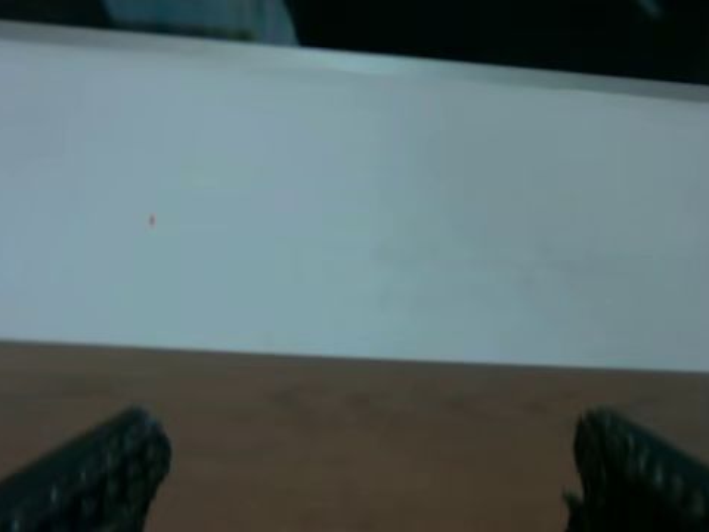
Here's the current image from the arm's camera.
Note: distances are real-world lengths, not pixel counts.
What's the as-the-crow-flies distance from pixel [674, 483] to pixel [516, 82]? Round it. Around 56 centimetres, point to point.
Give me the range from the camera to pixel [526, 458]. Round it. It's 46 centimetres away.
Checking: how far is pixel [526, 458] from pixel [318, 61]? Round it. ~47 centimetres
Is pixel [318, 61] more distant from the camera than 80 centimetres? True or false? false
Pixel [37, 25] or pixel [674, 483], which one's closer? The nearer one is pixel [674, 483].
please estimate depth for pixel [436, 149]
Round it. Maybe 57 centimetres.
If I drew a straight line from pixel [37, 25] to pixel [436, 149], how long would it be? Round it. It's about 46 centimetres.
